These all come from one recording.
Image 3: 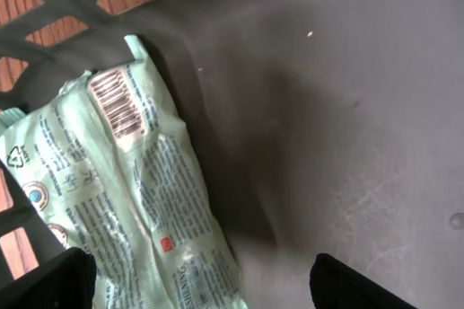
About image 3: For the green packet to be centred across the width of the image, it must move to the right.
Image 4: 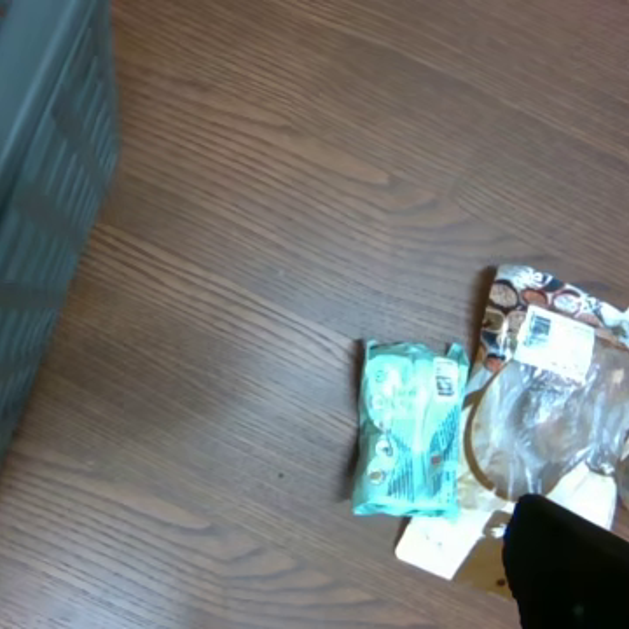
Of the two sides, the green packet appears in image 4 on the right.
